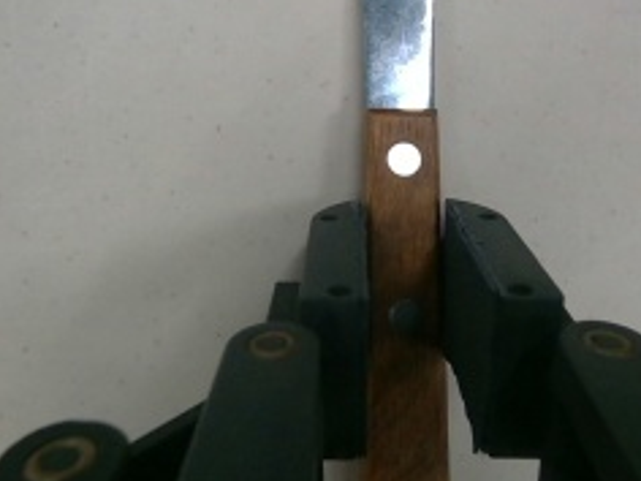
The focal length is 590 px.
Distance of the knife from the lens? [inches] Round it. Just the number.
4
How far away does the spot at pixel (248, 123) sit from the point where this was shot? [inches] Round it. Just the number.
4
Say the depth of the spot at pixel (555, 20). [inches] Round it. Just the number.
5
